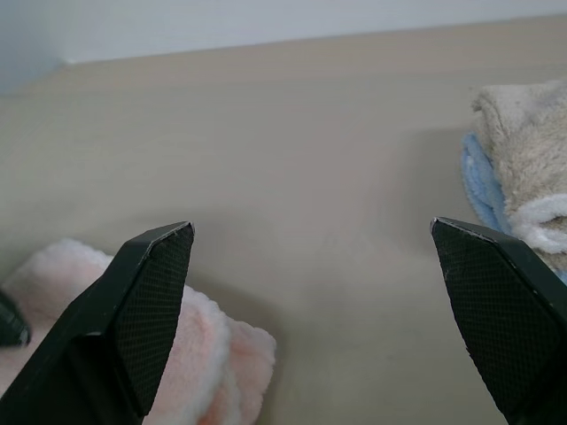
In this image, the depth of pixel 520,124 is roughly 0.185 m.
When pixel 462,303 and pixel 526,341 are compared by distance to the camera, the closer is pixel 526,341.
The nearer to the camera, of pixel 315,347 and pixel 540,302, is pixel 540,302.
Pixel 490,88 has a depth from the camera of 0.235 m.
